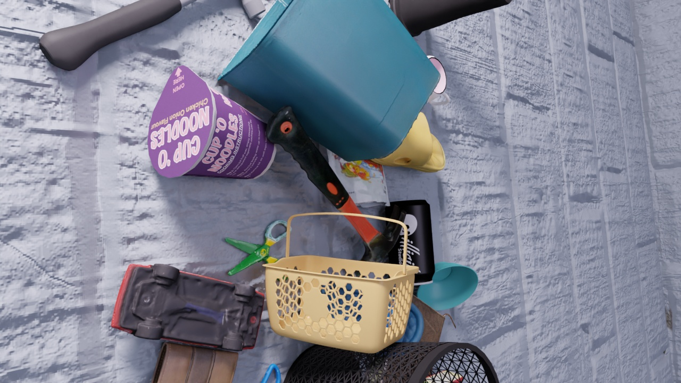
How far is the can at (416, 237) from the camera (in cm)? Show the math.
Edge pixels: (409, 200), (415, 285)
True size ≈ 15.2 cm
Size in pixels = √((415 − 409)² + (285 − 200)²) = 85 px
Focal length ≈ 490 px
Distance from the camera = focal length × true size ÷ size in pixels = 490 × 15.2 ÷ 85 = 87.6 cm
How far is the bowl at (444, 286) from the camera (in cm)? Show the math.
Edge pixels: (464, 265), (433, 309)
True size ≈ 10.2 cm
Size in pixels = √((464 − 433)² + (309 − 265)²) = 54 px
Distance from the camera = focal length × true size ÷ size in pixels = 490 × 10.2 ÷ 54 = 92.6 cm
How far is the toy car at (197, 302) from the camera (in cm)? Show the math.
Edge pixels: (118, 293), (259, 325)
True size ≈ 17.4 cm
Size in pixels = √((259 − 118)² + (325 − 293)²) = 145 px
Distance from the camera = focal length × true size ÷ size in pixels = 490 × 17.4 ÷ 145 = 58.8 cm
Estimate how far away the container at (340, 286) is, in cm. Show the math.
Edge pixels: (264, 271), (418, 270)
True size ≈ 20.6 cm
Size in pixels = √((418 − 264)² + (271 − 270)²) = 154 px
Distance from the camera = focal length × true size ÷ size in pixels = 490 × 20.6 ÷ 154 = 65.5 cm
